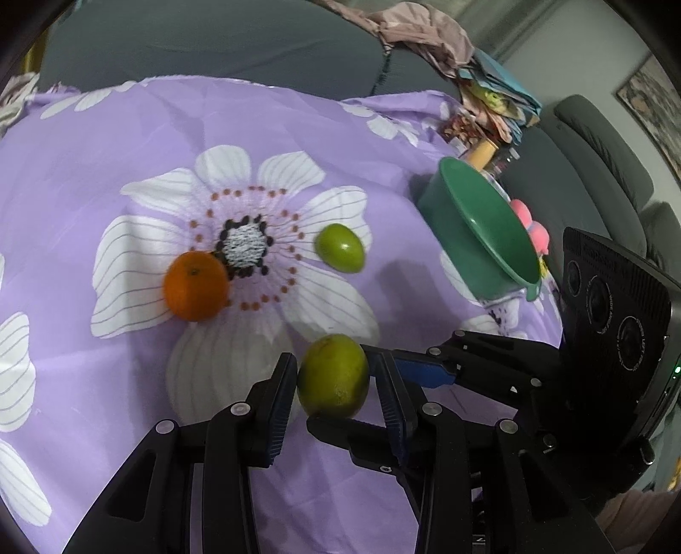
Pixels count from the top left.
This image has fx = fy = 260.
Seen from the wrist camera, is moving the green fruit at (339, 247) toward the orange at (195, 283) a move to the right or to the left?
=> left
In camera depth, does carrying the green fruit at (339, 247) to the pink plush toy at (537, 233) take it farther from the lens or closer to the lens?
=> farther
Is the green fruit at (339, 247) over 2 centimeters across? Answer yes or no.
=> Yes
